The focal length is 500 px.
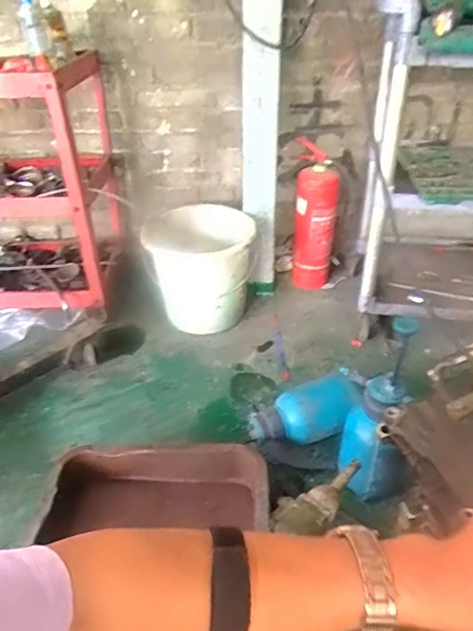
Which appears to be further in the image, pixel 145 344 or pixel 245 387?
pixel 145 344

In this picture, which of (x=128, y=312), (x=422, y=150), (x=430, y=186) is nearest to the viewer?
(x=430, y=186)

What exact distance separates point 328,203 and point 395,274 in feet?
1.027

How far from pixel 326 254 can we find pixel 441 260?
1.190 feet

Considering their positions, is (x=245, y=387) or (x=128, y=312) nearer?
(x=245, y=387)

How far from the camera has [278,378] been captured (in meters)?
1.403

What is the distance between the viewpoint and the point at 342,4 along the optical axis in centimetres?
140.9

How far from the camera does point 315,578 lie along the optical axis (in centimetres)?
31.2

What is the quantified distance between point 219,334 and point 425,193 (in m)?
0.695

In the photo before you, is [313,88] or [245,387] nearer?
[245,387]

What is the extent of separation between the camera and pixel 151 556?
303 mm

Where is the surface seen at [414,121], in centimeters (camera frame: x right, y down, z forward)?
(53.1, -57.7, 148.9)

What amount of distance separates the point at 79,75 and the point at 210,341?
0.795 meters

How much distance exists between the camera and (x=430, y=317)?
1300mm

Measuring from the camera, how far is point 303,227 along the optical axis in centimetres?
159.4

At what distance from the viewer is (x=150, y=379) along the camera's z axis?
138.0cm

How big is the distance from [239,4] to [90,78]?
1.418 feet

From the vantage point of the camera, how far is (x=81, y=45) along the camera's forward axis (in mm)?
1109

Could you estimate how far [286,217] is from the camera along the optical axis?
169.7 centimetres

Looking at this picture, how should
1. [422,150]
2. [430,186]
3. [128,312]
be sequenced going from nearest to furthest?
1. [430,186]
2. [422,150]
3. [128,312]

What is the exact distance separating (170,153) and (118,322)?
0.565 m

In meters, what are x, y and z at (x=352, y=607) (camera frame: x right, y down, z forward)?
(0.071, 0.178, 0.306)

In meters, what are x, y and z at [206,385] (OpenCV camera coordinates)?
(-0.082, 0.190, 1.369)
